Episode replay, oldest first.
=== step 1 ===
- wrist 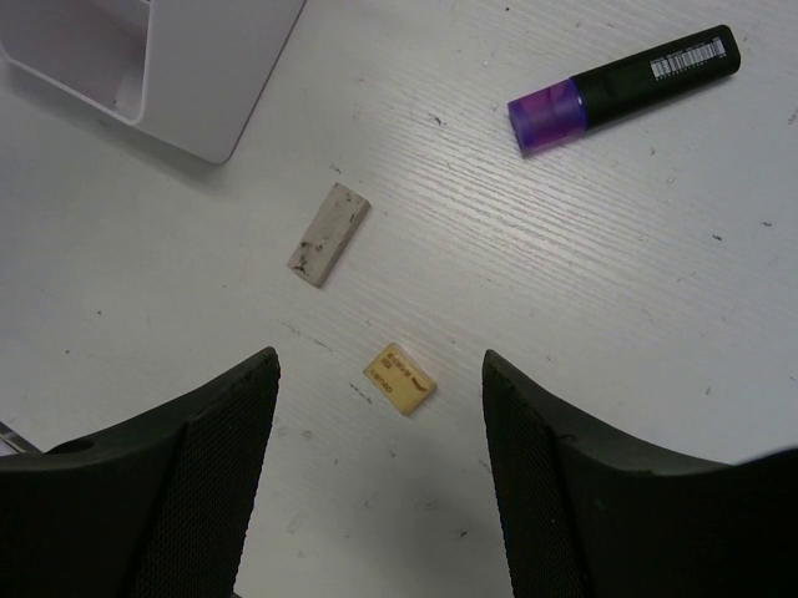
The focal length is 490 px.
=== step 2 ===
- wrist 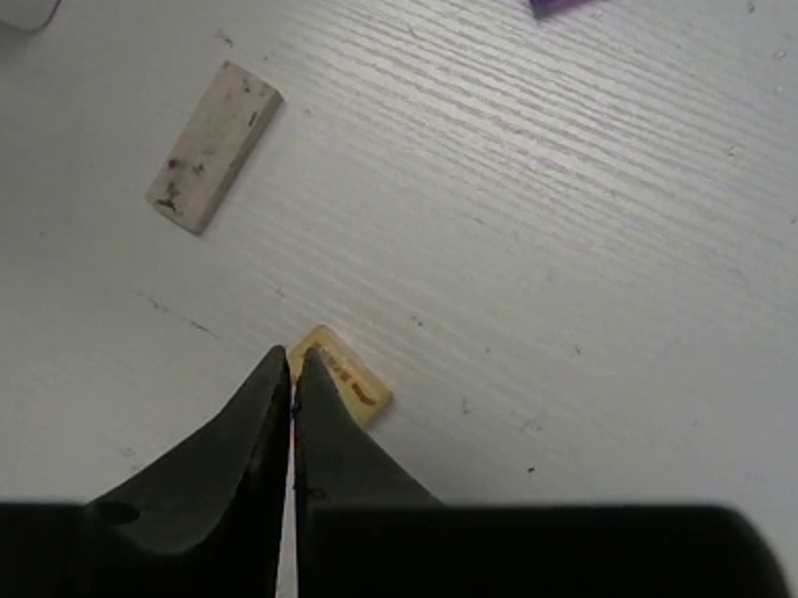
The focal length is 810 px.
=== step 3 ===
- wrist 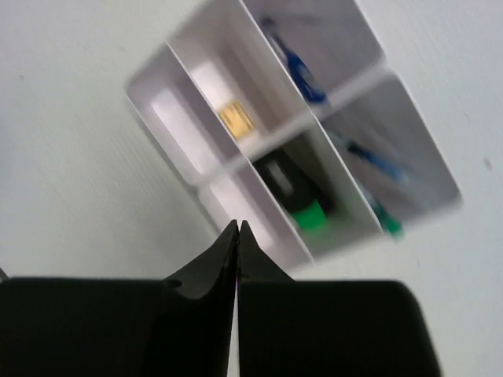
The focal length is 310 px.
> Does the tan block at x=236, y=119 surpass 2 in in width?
Nope
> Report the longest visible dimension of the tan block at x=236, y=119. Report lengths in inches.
1.3 in
